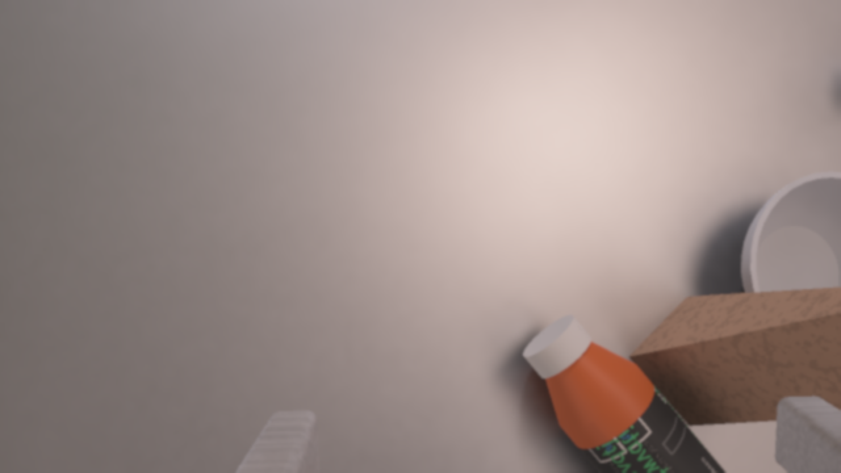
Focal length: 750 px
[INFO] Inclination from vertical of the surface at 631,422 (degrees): 84
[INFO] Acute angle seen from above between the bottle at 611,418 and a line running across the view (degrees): 49
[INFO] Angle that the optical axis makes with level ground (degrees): 78
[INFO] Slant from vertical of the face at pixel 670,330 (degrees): 0
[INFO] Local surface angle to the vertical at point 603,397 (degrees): 65
